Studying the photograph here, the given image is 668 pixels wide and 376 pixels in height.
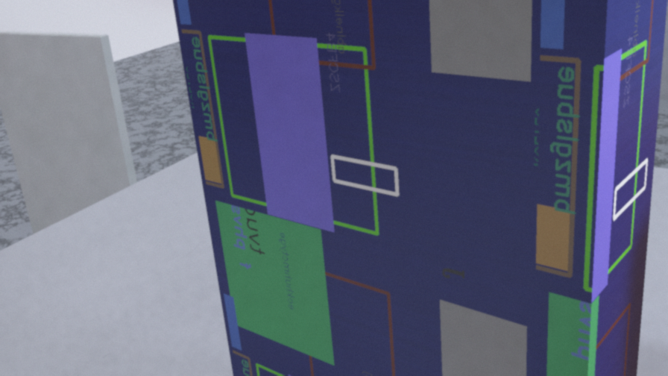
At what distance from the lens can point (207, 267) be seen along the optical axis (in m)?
0.61

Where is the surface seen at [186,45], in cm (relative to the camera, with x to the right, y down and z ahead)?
(-6.6, -6.4, 33.3)

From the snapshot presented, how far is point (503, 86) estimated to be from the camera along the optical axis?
0.789ft

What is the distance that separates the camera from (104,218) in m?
0.72

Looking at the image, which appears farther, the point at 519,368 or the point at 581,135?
the point at 519,368

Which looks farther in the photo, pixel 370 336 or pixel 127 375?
pixel 127 375

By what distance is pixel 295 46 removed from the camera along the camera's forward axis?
0.29 m

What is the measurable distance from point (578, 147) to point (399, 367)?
0.13 metres

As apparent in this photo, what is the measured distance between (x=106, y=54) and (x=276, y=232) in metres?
1.99

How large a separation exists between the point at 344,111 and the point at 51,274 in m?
0.42

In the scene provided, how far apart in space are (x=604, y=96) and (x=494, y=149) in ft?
0.14

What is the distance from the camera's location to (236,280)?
0.37 meters

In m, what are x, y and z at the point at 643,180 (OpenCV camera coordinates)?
(0.112, -0.003, 0.269)

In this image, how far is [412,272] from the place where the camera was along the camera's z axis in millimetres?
294

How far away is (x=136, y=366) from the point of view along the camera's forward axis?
0.49 m

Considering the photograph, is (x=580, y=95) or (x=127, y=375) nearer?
(x=580, y=95)

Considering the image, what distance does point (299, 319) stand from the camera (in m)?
0.35

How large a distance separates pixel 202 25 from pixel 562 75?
162 millimetres

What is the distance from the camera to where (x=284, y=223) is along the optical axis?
1.091 feet

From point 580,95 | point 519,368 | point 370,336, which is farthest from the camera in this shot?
point 370,336

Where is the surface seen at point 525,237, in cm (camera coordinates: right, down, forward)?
(6.6, 1.7, 25.5)

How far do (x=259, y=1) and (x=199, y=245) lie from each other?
1.260 ft

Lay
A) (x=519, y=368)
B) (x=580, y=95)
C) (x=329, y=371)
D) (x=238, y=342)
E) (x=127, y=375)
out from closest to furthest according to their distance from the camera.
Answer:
(x=580, y=95) → (x=519, y=368) → (x=329, y=371) → (x=238, y=342) → (x=127, y=375)
